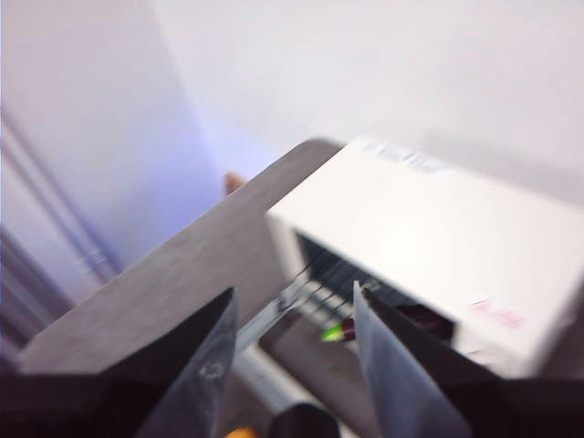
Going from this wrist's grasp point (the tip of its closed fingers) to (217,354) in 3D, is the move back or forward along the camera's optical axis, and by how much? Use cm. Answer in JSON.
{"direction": "back", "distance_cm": 2.9}

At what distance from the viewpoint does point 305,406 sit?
0.598ft

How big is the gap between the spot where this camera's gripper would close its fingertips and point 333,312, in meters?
0.52

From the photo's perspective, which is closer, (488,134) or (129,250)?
(488,134)

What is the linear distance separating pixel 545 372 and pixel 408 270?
265 mm

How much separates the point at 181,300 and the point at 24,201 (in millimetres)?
755

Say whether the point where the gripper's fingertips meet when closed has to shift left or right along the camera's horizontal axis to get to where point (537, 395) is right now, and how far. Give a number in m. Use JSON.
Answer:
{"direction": "right", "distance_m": 0.032}

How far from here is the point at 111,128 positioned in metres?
1.29

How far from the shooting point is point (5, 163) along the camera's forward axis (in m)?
1.12

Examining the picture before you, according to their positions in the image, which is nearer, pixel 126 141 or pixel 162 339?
pixel 162 339

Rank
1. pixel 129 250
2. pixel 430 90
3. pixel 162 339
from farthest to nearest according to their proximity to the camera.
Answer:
1. pixel 129 250
2. pixel 430 90
3. pixel 162 339

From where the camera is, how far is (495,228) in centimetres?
46.5

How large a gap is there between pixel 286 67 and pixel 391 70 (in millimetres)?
300

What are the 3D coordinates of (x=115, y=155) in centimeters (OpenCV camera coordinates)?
(-59.2, -20.1, 133.1)

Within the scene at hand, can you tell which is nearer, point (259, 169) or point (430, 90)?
point (430, 90)

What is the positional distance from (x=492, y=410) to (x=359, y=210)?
1.560 ft

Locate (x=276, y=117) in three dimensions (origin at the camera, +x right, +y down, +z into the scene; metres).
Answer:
(-0.063, -0.274, 1.119)

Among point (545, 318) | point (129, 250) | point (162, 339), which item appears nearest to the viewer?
point (162, 339)

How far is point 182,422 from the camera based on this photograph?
8.3 centimetres

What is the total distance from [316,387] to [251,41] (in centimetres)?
79.7

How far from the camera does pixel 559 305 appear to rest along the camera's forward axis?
0.39 m

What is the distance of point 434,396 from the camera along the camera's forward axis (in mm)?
76

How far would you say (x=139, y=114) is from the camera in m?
1.33

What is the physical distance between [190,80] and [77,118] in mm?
364

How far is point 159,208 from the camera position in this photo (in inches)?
60.41

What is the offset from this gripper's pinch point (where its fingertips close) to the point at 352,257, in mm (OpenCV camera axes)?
(62, 21, 343)

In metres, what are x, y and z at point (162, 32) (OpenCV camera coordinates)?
(-0.422, -0.574, 1.279)
